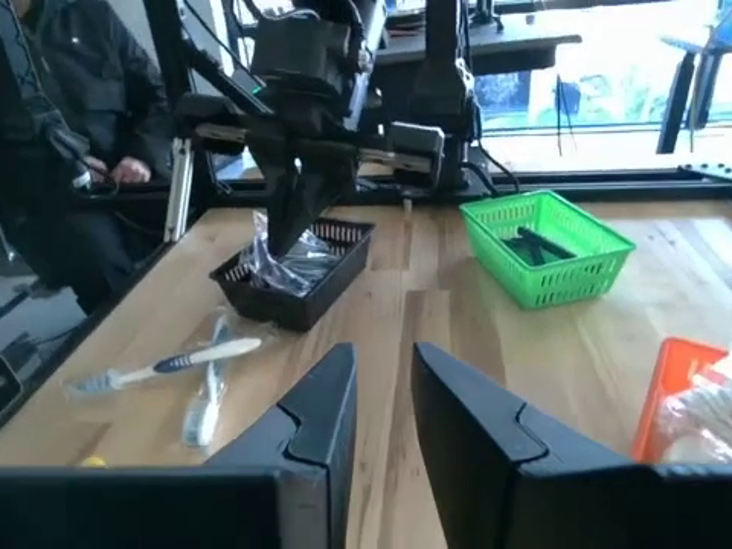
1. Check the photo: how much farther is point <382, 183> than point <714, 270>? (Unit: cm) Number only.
22.4
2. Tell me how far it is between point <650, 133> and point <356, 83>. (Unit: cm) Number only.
346.3
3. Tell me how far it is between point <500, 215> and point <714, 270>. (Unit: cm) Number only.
21.8
